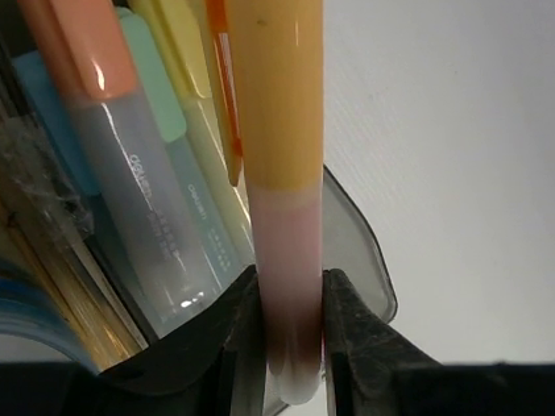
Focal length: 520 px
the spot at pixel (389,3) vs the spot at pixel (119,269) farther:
the spot at pixel (389,3)
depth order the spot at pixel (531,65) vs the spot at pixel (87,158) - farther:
the spot at pixel (531,65)
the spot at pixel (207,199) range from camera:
18.7 cm
